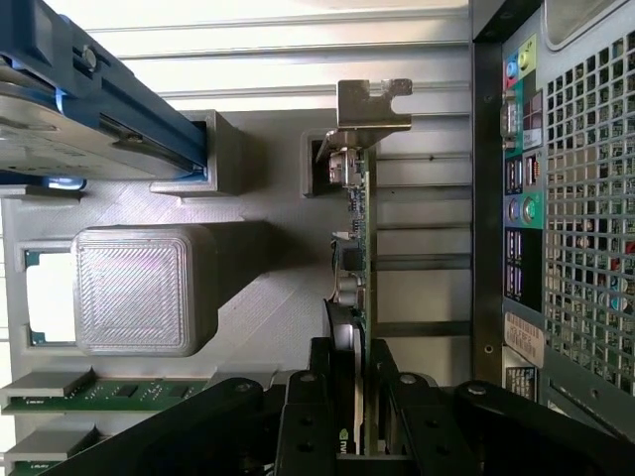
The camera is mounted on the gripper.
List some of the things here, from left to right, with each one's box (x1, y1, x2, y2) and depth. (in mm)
- blue hard drive caddy: [0, 0, 206, 188], 94 mm
- green circuit board: [2, 380, 206, 415], 215 mm
- silver metal box: [71, 224, 218, 357], 83 mm

